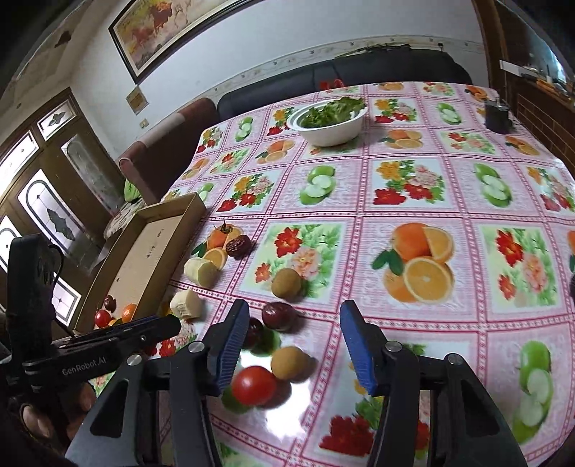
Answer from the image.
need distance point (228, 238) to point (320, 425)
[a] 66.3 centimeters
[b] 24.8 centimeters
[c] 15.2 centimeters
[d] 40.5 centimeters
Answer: b
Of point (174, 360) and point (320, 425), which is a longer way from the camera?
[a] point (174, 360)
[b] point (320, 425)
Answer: b
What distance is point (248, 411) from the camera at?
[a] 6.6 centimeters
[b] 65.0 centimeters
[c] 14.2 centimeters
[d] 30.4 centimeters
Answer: c
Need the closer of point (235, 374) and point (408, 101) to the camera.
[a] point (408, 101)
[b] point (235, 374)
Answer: b
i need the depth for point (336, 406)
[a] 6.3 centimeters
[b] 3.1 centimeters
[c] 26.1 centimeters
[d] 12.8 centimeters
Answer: d
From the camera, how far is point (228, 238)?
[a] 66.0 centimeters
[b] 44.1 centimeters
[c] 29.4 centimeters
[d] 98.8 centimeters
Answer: c
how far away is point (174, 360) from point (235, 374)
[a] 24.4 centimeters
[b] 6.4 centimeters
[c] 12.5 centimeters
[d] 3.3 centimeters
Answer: c
